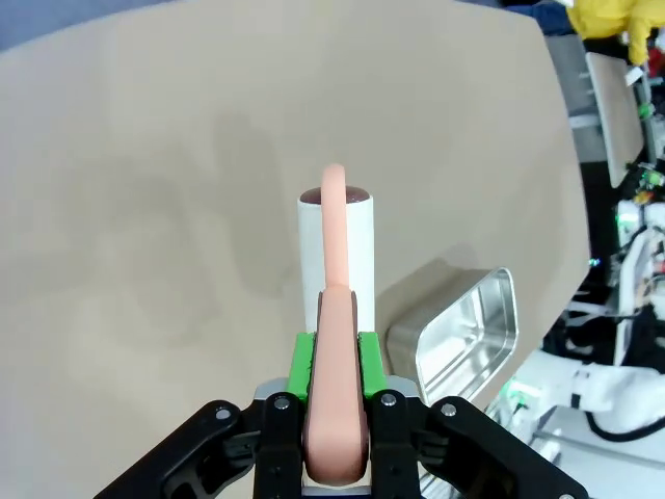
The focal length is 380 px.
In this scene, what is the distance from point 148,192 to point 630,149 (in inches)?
87.54

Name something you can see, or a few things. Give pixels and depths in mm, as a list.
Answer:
- tabletop (156, 208): 259 mm
- roller (335, 234): 167 mm

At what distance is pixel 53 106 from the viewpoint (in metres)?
0.21

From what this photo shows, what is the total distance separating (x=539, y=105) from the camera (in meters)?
0.59

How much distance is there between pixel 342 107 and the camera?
0.35 meters

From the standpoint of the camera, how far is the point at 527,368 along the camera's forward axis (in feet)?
2.61

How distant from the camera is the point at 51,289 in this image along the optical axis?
215 mm

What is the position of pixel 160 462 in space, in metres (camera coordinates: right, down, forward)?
(-0.044, 0.053, 0.081)

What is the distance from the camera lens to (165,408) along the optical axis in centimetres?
26.3

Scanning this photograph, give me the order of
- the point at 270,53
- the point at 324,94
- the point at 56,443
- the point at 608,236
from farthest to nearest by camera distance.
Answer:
the point at 608,236 → the point at 324,94 → the point at 270,53 → the point at 56,443

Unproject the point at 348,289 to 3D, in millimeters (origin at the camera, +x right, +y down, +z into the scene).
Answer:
(8, 15, 167)

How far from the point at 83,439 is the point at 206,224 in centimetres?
20.0

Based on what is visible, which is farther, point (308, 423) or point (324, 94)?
point (324, 94)

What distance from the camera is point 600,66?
127.3 centimetres

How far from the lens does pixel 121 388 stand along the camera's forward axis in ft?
0.80

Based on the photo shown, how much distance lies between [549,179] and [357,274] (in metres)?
0.59

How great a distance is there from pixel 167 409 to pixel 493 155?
50.6cm

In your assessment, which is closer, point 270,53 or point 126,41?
point 126,41
